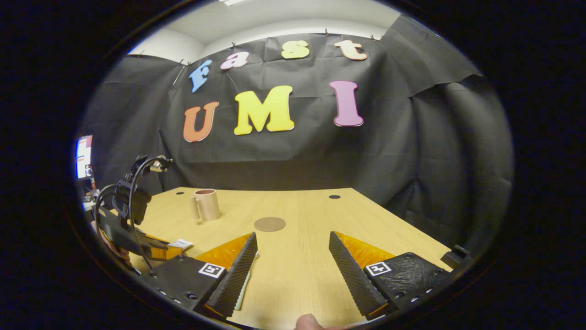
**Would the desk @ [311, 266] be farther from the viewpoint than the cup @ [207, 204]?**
No

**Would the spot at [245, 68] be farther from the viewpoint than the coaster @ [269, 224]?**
Yes

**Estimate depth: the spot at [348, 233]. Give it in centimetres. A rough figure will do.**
34 cm or so.

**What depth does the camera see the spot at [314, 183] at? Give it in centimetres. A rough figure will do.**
It's roughly 79 cm from the lens.

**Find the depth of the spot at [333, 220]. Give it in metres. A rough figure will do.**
The spot at [333, 220] sits about 0.43 m away.

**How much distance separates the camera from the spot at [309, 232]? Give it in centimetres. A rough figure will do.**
It's 36 cm away.

